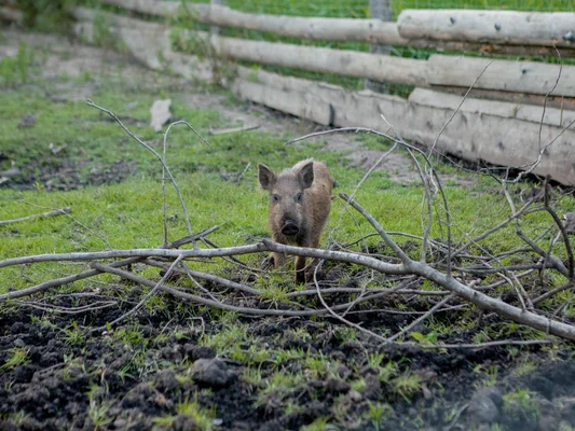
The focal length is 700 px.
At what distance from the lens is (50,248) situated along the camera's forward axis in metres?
5.97

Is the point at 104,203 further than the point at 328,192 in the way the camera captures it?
Yes

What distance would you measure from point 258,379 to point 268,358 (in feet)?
0.71

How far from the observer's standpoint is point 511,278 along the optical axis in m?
4.43

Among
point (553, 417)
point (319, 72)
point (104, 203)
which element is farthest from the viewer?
point (319, 72)

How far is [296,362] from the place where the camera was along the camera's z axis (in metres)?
3.85

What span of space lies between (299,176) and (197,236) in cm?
106

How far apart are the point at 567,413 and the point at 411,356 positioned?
867 mm

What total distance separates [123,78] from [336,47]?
15.9 ft

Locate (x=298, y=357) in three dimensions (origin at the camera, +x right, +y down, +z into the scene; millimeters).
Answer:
(60, 792, 3881)

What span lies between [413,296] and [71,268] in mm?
2661

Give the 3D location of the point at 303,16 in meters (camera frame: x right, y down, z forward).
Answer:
(0.27, -3.28, 11.48)

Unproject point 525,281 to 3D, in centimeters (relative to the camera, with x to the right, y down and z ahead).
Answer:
(164, 46, 478)

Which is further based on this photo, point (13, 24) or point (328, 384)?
point (13, 24)

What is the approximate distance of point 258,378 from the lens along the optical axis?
12.1 ft

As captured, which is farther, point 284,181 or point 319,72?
point 319,72

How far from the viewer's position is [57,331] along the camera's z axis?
4.39m

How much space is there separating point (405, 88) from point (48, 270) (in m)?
5.75

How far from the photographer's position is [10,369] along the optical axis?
3958 mm

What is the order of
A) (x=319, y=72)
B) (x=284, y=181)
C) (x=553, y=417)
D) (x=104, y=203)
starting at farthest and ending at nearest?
(x=319, y=72)
(x=104, y=203)
(x=284, y=181)
(x=553, y=417)

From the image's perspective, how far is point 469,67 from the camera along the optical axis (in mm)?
7821

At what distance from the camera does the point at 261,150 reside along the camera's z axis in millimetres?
8877

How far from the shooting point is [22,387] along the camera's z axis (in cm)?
373
